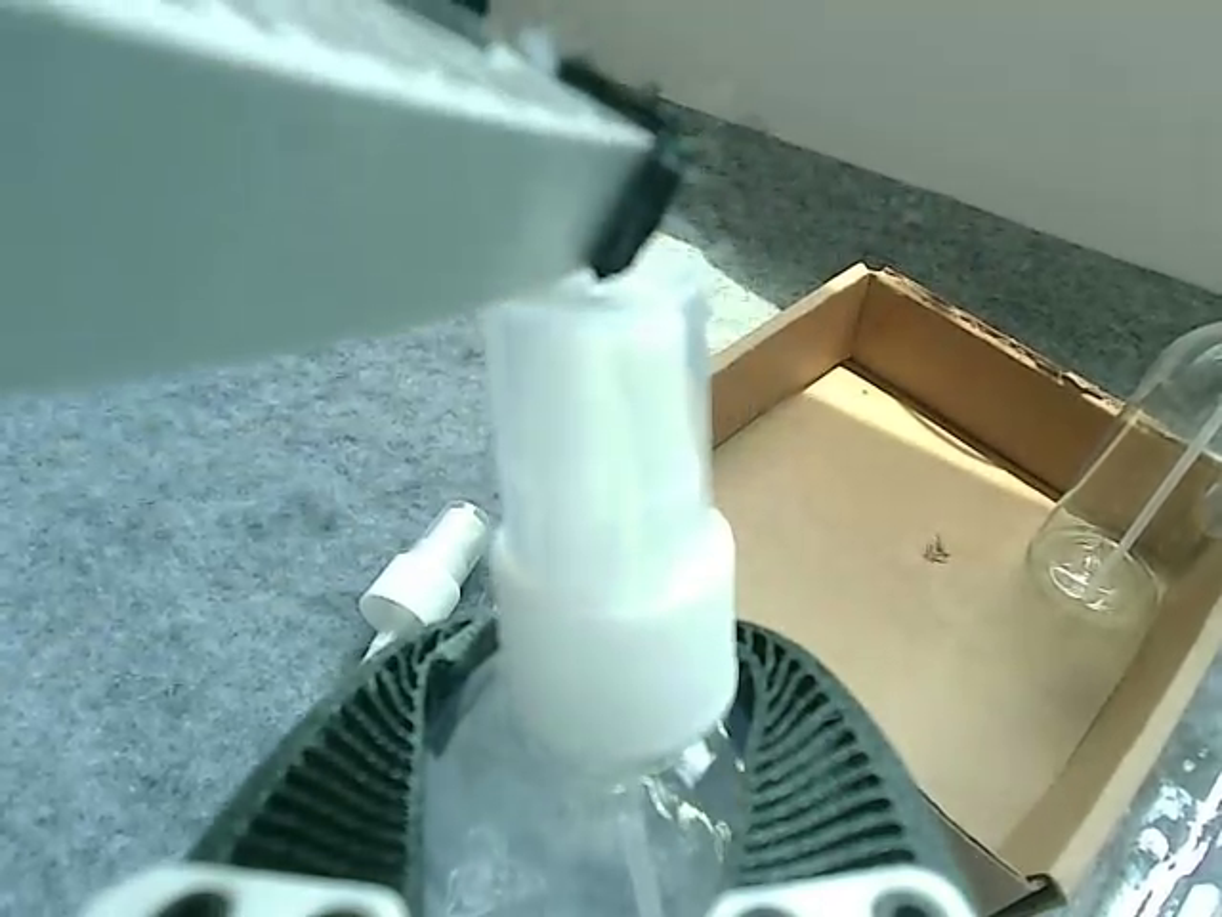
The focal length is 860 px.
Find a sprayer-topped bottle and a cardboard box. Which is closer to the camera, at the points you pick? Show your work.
Sprayer-topped bottle: at (583, 774), depth ≈ 10.2 cm
Cardboard box: at (902, 444), depth ≈ 30.8 cm
Compare the depths: 10.2 < 30.8
Closer: sprayer-topped bottle
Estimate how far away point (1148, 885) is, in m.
0.216
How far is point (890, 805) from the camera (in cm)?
8.3
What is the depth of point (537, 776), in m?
0.103
